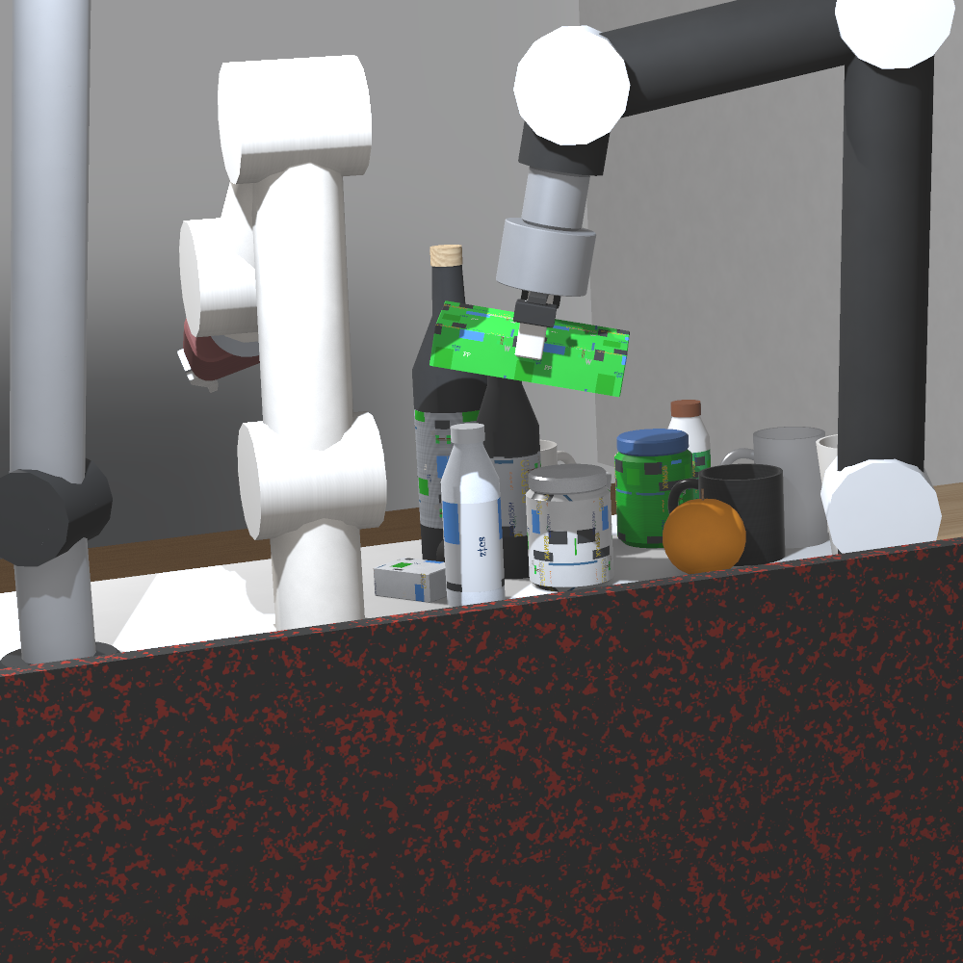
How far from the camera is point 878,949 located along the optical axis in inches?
78.98

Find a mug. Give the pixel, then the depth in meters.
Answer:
[750,503], 2.454 meters

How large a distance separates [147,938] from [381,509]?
0.447 meters

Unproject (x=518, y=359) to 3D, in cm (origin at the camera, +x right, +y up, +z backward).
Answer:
(3.1, 10.1, -221.2)

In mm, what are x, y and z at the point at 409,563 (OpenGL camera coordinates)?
(-65, -75, -2424)

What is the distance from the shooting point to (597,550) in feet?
7.856

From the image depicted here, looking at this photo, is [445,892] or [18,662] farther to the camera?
[18,662]

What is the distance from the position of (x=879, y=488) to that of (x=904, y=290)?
0.540 feet

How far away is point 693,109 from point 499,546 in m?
4.875

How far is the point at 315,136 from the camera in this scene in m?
2.018

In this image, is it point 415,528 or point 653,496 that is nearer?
point 653,496

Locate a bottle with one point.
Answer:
(472,521)

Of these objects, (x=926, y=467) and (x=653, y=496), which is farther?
(x=926, y=467)

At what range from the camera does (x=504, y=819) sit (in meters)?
1.879

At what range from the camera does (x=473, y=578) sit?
7.713 feet

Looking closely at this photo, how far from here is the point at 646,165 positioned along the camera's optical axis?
7338 millimetres

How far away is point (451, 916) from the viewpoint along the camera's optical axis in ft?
6.159

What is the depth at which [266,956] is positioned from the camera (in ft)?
6.014

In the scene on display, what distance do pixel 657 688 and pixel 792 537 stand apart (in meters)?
0.651
